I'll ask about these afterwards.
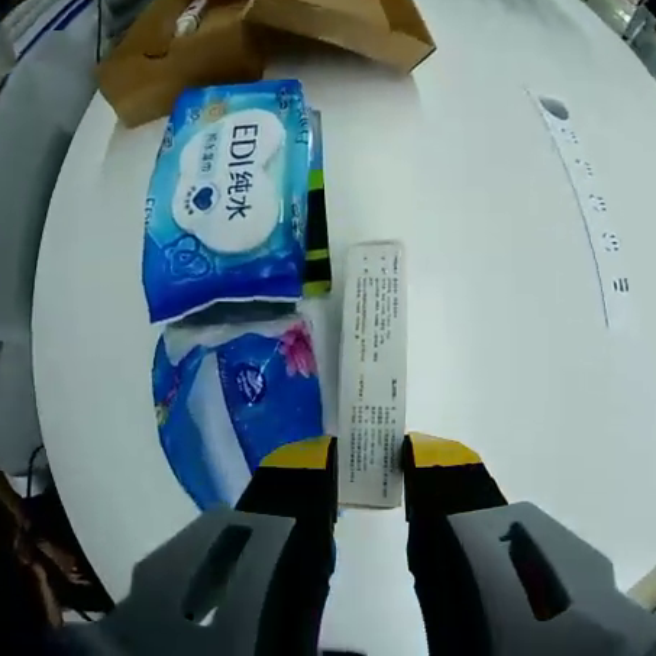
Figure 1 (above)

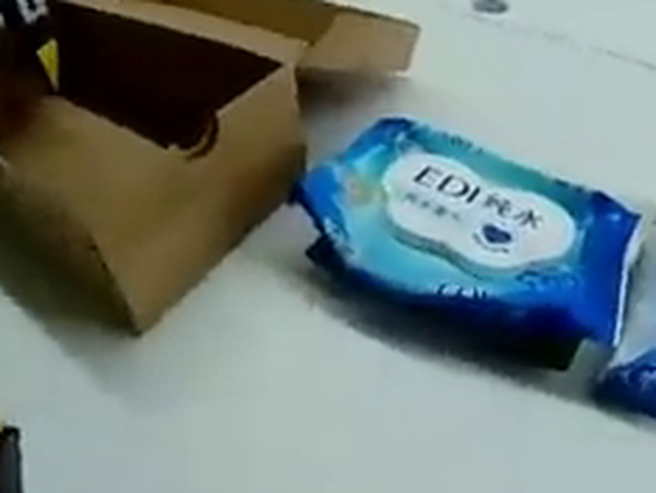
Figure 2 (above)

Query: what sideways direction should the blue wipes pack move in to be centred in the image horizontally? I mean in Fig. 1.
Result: right
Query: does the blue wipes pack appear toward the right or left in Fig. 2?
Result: right
